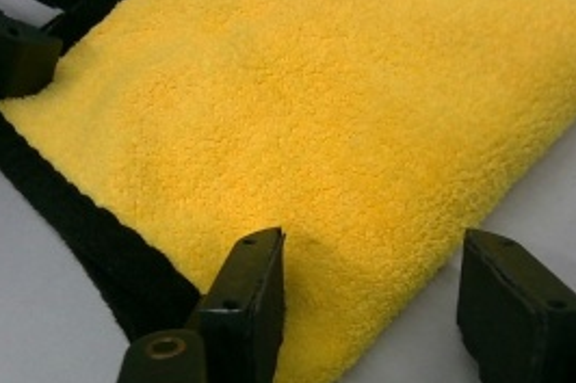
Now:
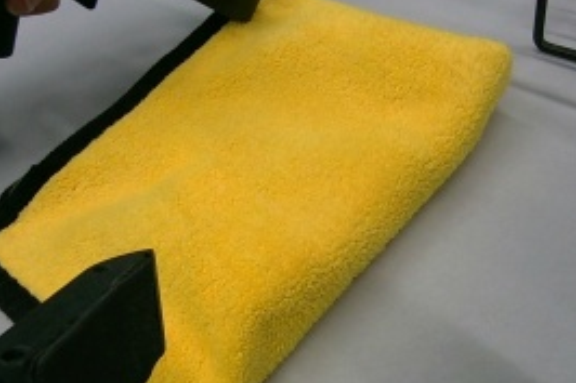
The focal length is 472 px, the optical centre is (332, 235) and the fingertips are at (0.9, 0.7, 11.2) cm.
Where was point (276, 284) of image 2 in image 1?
[408, 196]
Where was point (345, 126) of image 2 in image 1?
out of view
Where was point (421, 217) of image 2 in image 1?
out of view
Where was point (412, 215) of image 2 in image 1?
out of view
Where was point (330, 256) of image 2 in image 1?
[482, 156]
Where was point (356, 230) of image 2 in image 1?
[518, 122]
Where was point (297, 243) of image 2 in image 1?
[436, 139]
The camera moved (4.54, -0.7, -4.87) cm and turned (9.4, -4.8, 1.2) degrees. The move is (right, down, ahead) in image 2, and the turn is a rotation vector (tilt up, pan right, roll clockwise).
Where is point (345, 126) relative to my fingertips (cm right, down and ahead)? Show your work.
In image 1: out of view, so can't triangulate
Depth ≈ 18.1 cm
Right of the camera = (x - centre x) · depth / focal length = (345 - 332) · 18.1 / 472 = 0.5 cm
Down from the camera = (y - centre y) · depth / focal length = (126 - 235) · 18.1 / 472 = -4.2 cm
From the fingertips = (right, down, depth) - fingertips = (0.5, -4.2, 18.1) - (0.9, 0.7, 11.2) = (-0.4, -4.9, 6.9) cm
Between the fingers? no
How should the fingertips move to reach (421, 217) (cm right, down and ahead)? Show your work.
In image 1: out of view, so can't triangulate
Depth ≈ 17.5 cm
Right of the camera = (x - centre x) · depth / focal length = (421 - 332) · 17.5 / 472 = 3.3 cm
Down from the camera = (y - centre y) · depth / focal length = (217 - 235) · 17.5 / 472 = -0.7 cm
From the fingertips = (right, down, depth) - fingertips = (3.3, -0.7, 17.5) - (0.9, 0.7, 11.2) = (2.4, -1.4, 6.3) cm
Between the fingers? no
